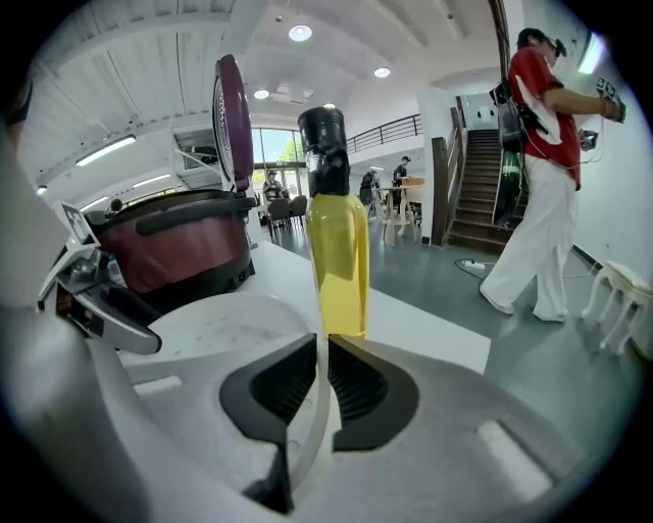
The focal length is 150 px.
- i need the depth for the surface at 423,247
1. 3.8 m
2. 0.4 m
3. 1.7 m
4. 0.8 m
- 3. 1.7 m
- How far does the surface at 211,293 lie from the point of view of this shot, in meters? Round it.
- 0.2 m
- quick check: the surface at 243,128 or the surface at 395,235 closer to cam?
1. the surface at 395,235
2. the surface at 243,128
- 2. the surface at 243,128
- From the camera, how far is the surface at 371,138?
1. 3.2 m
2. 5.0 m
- 2. 5.0 m
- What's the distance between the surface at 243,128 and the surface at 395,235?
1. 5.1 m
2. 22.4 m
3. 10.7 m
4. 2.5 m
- 4. 2.5 m
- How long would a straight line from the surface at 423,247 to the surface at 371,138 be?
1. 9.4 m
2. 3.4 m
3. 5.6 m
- 3. 5.6 m
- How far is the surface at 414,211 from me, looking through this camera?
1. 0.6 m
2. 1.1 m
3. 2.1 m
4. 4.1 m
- 3. 2.1 m
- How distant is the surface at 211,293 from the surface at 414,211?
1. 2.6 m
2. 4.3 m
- 1. 2.6 m
